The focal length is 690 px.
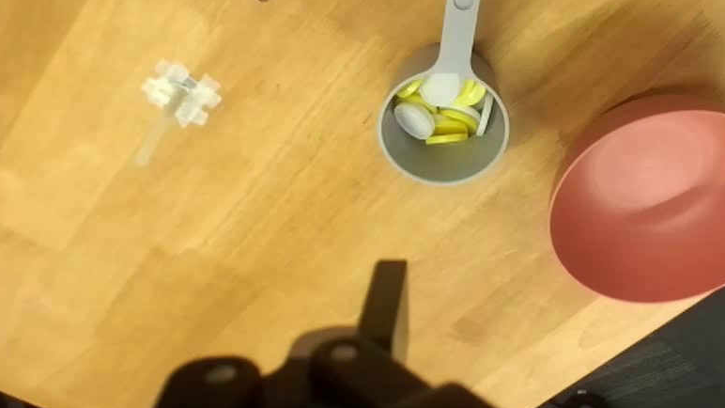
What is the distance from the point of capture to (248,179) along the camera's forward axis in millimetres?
559

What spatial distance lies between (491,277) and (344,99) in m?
0.209

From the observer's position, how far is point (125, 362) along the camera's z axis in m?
0.707

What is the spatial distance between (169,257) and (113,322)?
0.108m

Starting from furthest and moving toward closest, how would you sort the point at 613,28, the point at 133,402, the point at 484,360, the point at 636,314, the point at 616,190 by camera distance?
the point at 133,402, the point at 484,360, the point at 636,314, the point at 616,190, the point at 613,28

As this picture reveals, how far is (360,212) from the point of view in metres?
0.568

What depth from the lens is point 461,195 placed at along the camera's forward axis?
21.44 inches

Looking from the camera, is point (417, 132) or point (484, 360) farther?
point (484, 360)

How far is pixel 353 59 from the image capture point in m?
0.487

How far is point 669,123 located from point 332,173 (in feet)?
0.842

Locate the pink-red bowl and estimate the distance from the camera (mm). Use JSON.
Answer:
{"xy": [672, 247], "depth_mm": 518}

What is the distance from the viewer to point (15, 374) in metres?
0.733

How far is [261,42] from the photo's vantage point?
19.22 inches

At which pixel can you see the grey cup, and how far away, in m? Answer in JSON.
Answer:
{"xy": [430, 165], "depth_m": 0.477}

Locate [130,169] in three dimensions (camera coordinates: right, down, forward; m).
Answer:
(-0.178, -0.027, 0.567)

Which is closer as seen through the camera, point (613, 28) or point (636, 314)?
point (613, 28)

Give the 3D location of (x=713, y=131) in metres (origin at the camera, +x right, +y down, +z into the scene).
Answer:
(0.251, -0.052, 0.466)

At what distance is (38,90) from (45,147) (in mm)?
49

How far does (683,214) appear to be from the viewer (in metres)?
0.515
